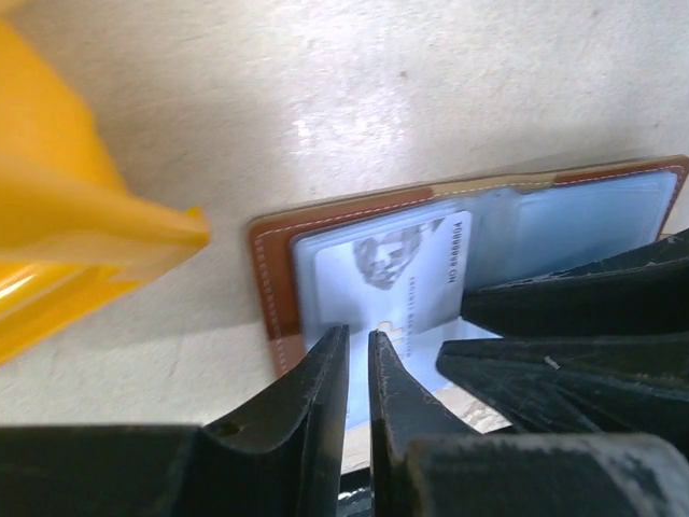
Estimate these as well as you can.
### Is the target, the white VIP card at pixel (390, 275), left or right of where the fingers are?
Pretty sure it's right.

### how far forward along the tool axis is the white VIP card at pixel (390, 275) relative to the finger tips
The white VIP card at pixel (390, 275) is 0.016 meters ahead.

